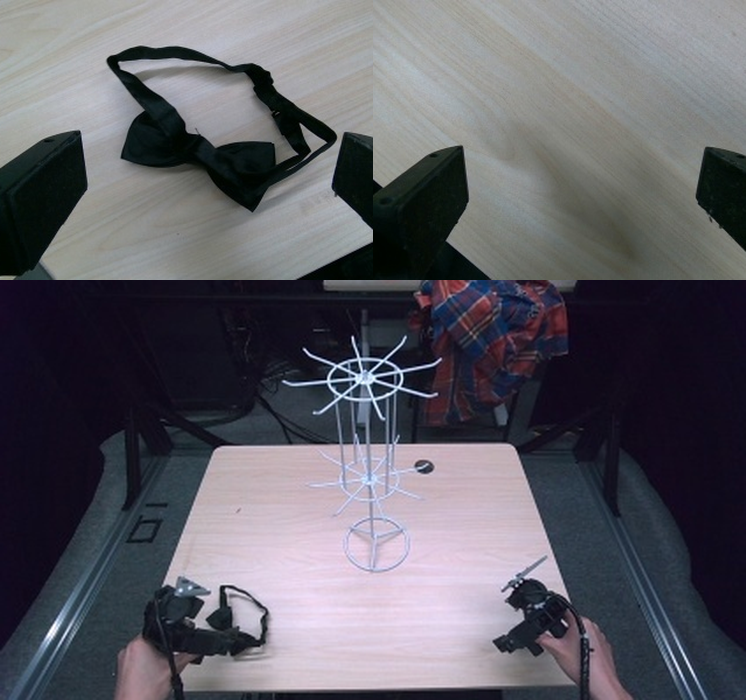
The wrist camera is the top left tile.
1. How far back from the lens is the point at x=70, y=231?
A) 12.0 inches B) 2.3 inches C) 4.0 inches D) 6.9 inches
D
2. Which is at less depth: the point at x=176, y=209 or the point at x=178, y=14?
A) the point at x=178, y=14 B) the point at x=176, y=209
B
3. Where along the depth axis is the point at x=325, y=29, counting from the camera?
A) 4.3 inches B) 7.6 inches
B
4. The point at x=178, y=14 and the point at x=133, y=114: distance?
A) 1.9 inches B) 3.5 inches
B
